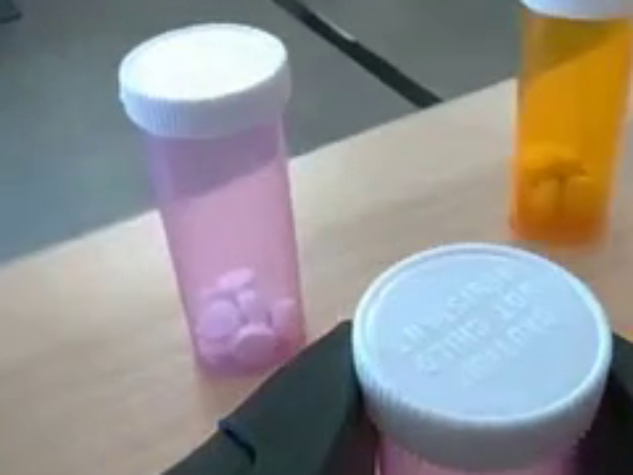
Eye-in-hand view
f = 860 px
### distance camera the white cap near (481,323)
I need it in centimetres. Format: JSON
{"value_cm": 9}

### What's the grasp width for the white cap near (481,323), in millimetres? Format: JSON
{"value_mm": 26}

